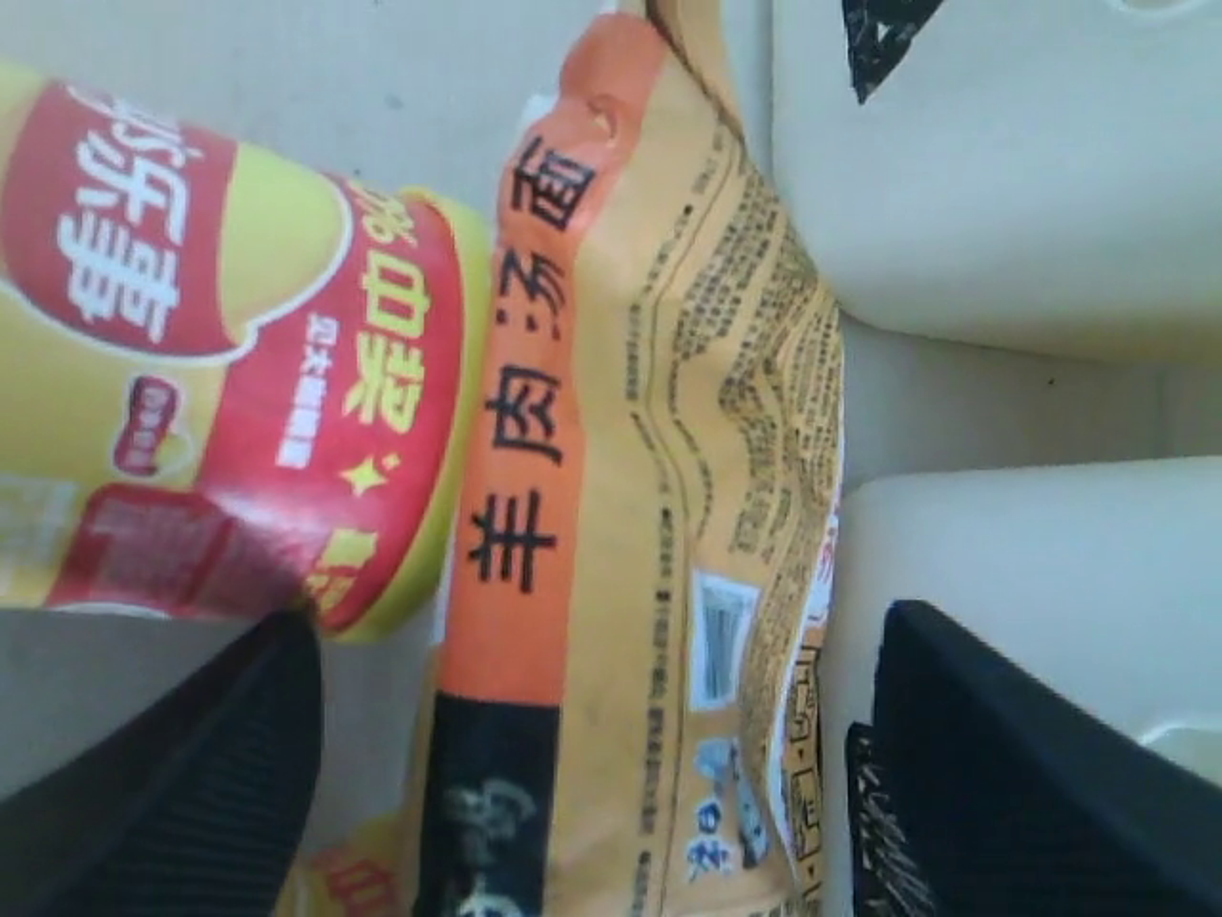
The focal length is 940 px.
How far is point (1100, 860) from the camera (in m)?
0.067
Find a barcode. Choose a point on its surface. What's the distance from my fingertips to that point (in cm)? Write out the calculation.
Where the fingertips would meet: at (605, 669), depth ≈ 12.0 cm
Barcode: at (711, 679), depth ≈ 12.1 cm
Ahead = object depth - fingertip depth = 12.1 - 12.0 = 0.1 cm
Right of the fingertips ≈ 1.4 cm
Down from the fingertips ≈ 0.2 cm
Distance = √(ahead² + right² + down²) = √(0.1² + 1.4² + 0.2²) = 1.4 cm
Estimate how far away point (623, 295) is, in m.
0.122
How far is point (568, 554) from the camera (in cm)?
11.0
